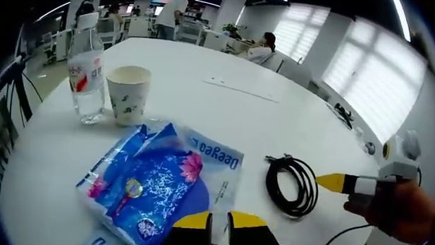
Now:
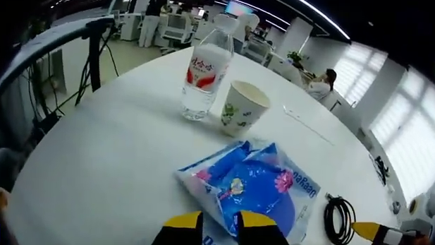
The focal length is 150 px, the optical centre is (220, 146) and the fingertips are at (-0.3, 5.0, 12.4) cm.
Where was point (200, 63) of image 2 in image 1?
[72, 70]
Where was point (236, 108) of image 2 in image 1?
[114, 97]
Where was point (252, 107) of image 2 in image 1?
[127, 89]
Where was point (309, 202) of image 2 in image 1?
[232, 175]
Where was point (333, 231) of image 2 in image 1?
[285, 199]
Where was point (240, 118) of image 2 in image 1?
[122, 105]
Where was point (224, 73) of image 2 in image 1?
[96, 67]
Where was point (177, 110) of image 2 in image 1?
[79, 119]
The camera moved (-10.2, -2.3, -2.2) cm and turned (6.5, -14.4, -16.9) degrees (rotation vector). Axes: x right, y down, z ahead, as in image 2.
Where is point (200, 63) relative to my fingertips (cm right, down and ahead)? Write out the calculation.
Match in image 1: (72, 70)
Lens distortion: too large to triangulate
Depth by eye ≈ 17.9 cm
Right of the camera ≈ -2.6 cm
Down from the camera ≈ -11.1 cm
Offset = (right, down, depth) - fingertips = (-2.6, -11.1, 17.9) - (-0.3, 5.0, 12.4) = (-2.3, -16.1, 5.5) cm
Between the fingers? no
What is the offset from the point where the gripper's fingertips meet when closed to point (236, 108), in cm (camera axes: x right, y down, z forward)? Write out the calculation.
Match in image 1: (114, 97)
Lens distortion: too large to triangulate
Depth by eye ≈ 21.9 cm
Right of the camera ≈ 2.5 cm
Down from the camera ≈ -5.7 cm
Offset = (right, down, depth) - fingertips = (2.5, -5.7, 21.9) - (-0.3, 5.0, 12.4) = (2.8, -10.7, 9.5) cm
Between the fingers? no
